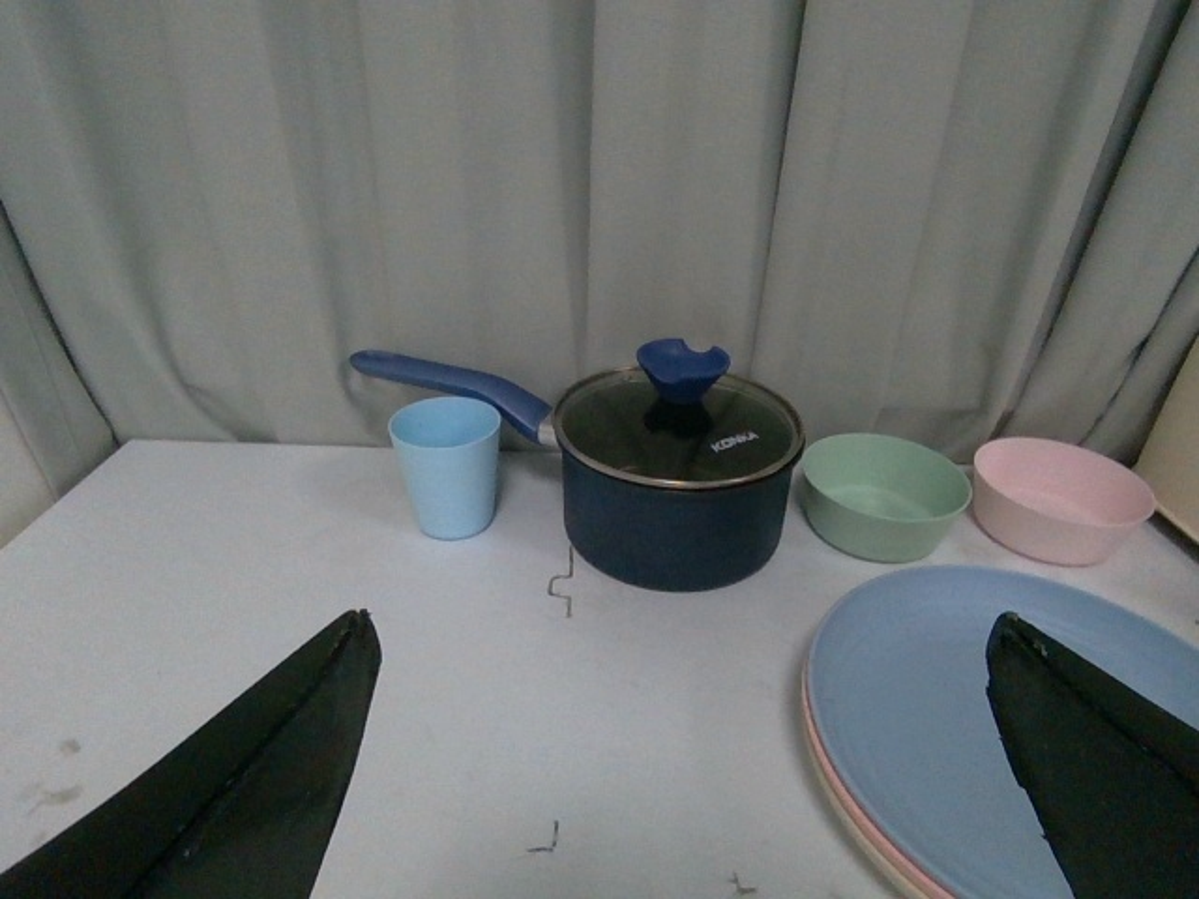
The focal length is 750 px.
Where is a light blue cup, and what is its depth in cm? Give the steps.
Location: (456, 491)
Edges: (444, 397), (444, 538)
Span in the image = 538 - 397 = 141 px
Physical span ~ 10.3 cm
Depth = focal length * physical span / span in the image = 750 * 10.3 / 141 = 54.8 cm
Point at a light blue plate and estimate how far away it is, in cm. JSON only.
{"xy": [896, 656], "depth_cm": 44.0}
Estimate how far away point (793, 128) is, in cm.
47.6
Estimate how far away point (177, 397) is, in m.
0.62
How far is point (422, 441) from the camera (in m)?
0.55
